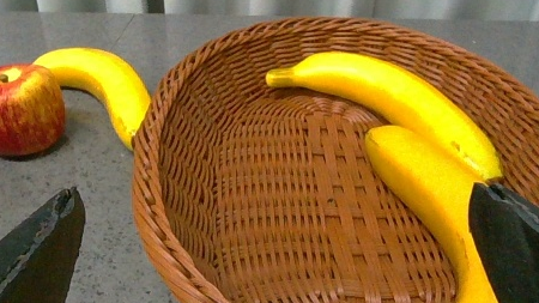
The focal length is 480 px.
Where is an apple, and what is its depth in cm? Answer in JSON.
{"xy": [13, 102], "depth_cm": 34.7}
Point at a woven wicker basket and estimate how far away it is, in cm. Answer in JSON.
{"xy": [272, 229], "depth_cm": 29.3}
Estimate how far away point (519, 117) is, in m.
0.318
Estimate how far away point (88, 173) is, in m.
0.357
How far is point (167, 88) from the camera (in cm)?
33.5
